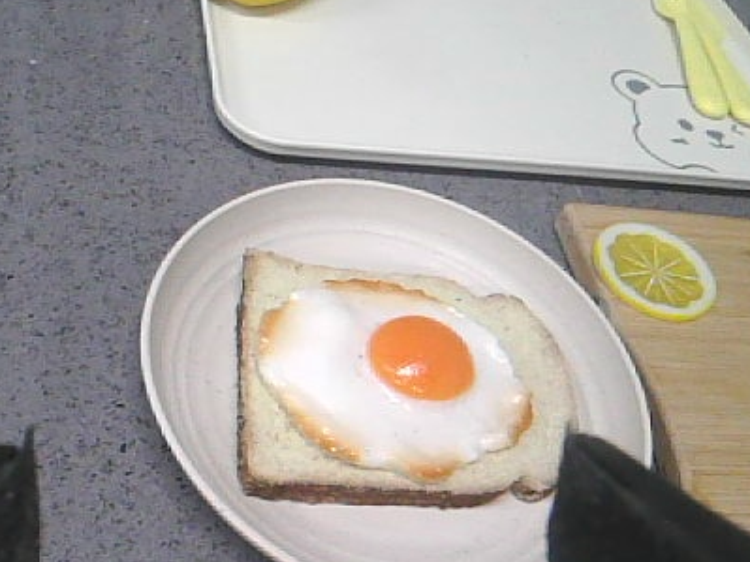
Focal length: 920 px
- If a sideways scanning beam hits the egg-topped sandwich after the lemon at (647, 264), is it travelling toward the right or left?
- Left.
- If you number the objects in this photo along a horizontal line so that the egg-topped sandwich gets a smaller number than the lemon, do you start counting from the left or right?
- Left.
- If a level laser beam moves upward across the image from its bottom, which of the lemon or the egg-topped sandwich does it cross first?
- The egg-topped sandwich.
